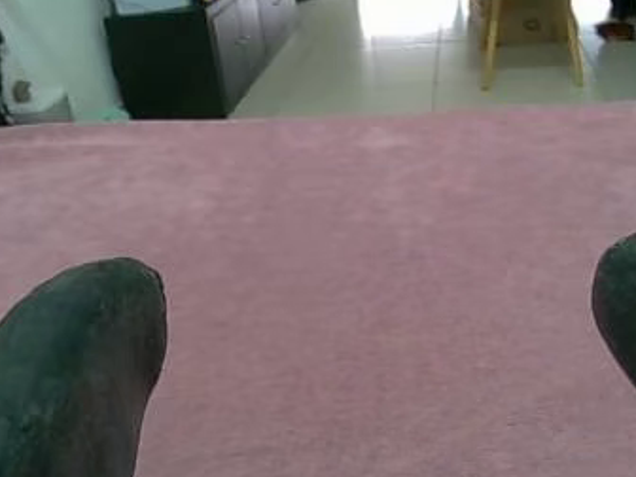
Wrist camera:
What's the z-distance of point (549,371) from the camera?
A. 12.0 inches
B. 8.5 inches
A
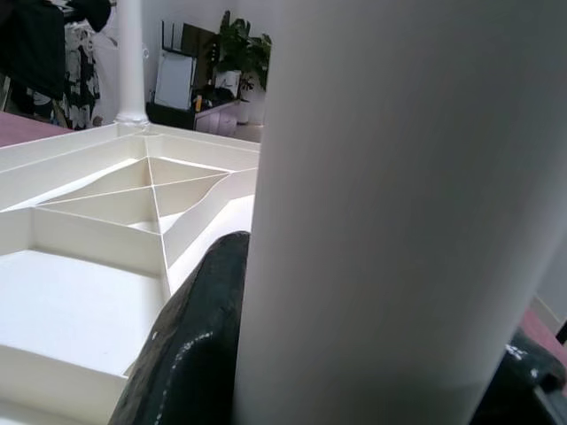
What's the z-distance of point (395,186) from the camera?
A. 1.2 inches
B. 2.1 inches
B
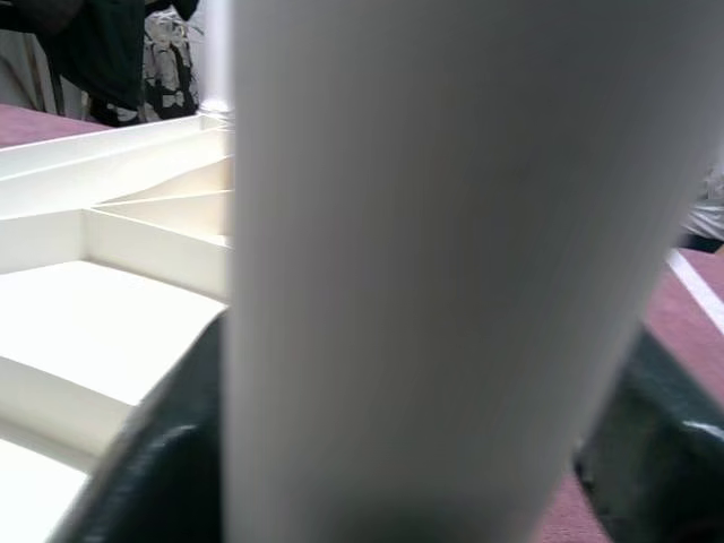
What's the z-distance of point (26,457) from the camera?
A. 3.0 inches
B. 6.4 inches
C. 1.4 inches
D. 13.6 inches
B
